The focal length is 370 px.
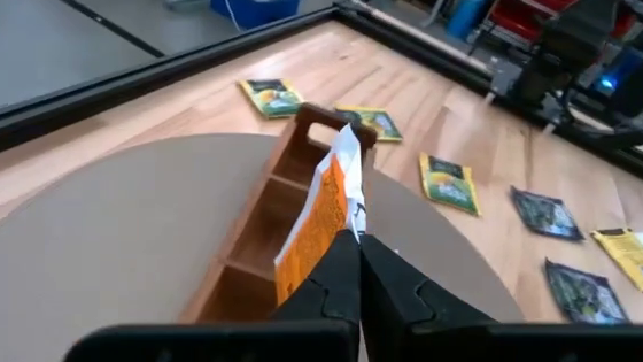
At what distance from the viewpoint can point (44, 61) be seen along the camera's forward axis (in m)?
1.673

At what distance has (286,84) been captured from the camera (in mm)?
451

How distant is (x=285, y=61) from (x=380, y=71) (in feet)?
0.516

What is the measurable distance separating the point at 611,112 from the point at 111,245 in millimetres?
4232

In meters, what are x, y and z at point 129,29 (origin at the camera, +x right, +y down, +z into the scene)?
(-1.085, -0.855, 2.103)

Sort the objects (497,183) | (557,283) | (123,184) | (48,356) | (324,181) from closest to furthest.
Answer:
(324,181), (48,356), (123,184), (557,283), (497,183)

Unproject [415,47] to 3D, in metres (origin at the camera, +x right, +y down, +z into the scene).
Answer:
(0.164, -0.234, 0.656)

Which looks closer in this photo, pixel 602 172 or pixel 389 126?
pixel 389 126

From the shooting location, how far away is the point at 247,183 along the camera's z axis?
31.2 cm

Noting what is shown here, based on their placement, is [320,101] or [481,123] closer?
[320,101]

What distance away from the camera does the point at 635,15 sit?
120.53 inches

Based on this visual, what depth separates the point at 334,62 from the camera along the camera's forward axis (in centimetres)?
54.6

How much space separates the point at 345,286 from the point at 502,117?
0.607 meters

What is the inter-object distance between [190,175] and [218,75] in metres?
0.172

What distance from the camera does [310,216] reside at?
0.137 m

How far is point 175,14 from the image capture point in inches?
94.99

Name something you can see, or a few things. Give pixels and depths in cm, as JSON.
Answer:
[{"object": "white-orange packet", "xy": [319, 208], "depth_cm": 13.2}]

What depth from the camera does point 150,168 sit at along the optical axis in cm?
29.2
